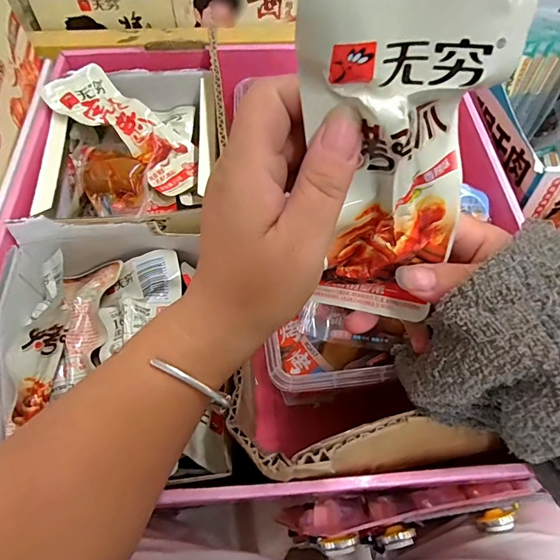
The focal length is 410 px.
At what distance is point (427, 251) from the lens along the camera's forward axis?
0.196 meters

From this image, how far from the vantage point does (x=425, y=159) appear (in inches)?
6.45

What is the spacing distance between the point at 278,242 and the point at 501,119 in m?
0.316

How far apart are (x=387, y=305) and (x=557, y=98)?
13.94 inches

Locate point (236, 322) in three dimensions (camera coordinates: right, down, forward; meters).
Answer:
(-0.018, 0.018, 0.169)

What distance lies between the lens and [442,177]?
16.9 cm

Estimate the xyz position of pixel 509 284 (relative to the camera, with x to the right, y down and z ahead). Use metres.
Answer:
(0.096, 0.002, 0.170)

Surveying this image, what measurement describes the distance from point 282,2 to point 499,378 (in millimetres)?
416

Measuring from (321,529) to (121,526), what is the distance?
1.230ft

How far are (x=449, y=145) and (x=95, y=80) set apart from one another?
34.9cm

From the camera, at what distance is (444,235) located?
0.629 feet

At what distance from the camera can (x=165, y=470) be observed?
197 millimetres

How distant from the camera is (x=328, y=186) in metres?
0.148

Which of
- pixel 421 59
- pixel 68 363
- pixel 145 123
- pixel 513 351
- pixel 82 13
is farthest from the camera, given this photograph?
pixel 82 13

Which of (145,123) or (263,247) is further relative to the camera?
(145,123)

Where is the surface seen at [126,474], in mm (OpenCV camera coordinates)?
(-68, 86, 179)

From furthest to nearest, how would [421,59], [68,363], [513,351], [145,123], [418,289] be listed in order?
[145,123] → [68,363] → [418,289] → [513,351] → [421,59]

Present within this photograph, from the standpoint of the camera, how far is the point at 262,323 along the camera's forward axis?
0.170m

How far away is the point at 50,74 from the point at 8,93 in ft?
0.220

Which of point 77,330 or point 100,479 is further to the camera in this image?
point 77,330

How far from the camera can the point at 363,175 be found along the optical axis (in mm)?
168

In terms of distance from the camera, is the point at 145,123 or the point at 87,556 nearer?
the point at 87,556

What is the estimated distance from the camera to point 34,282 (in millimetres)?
326
